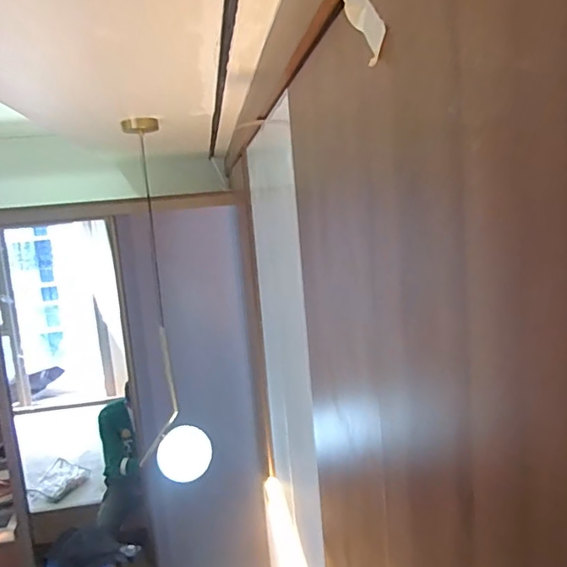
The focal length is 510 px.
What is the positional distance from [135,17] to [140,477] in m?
2.076

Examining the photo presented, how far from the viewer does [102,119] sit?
1.855 m

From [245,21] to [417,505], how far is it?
75.8 centimetres

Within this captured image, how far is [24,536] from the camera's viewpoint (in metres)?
2.206

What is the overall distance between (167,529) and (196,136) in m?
1.878

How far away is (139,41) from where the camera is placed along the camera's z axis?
1.657 m

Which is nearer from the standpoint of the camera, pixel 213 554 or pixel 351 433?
pixel 351 433

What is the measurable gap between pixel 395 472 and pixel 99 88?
5.193 feet

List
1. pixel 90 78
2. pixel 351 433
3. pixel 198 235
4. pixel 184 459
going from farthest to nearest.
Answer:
pixel 198 235 > pixel 90 78 > pixel 184 459 > pixel 351 433

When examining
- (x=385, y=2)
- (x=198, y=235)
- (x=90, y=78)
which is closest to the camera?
(x=385, y=2)

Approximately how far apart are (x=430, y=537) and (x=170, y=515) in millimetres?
2110

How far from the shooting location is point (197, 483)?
263.0 cm

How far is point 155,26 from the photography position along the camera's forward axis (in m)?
1.618

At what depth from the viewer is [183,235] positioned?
2.468 m

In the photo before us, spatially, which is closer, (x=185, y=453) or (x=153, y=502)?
(x=185, y=453)

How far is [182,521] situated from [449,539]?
2.126 metres

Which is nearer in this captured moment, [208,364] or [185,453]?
[185,453]

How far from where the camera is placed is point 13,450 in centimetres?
208.8

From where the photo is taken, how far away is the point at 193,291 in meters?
2.592

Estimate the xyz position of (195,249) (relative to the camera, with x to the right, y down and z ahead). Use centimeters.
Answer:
(-43.5, -16.7, 252.6)

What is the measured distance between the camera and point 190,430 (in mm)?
1484

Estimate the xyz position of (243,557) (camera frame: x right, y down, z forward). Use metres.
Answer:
(-0.197, 1.358, 2.529)

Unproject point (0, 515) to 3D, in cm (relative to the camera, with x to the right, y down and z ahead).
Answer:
(-119.4, 98.0, 214.9)
